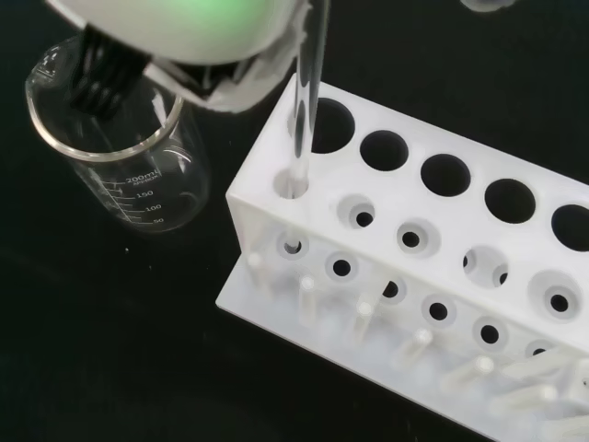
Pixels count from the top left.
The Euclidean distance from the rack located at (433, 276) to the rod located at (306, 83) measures 95mm.
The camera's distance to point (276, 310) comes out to 304mm.
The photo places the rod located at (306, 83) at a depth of 180mm.
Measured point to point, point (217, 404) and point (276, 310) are 56mm apart.
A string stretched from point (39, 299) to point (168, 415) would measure 98mm.
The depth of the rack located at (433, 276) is 224mm.
